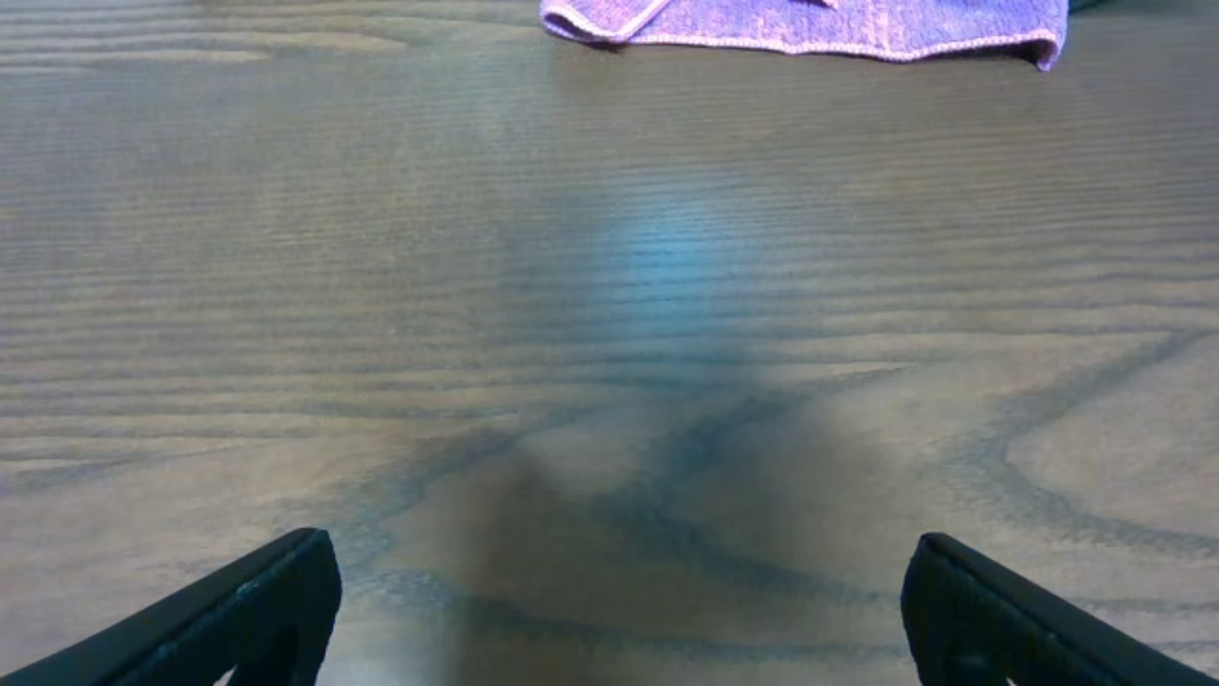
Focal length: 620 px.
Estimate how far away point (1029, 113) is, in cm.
26.6
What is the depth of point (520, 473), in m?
0.196
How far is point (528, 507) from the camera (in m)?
0.192
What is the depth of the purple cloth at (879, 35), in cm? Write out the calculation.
True size ≈ 22.4 cm
Edges: (560, 35), (1063, 35)
Apparent size = 1063 − 560 = 503 px
Depth = focal length × true size ÷ apparent size = 620 × 22.4 ÷ 503 = 27.6 cm
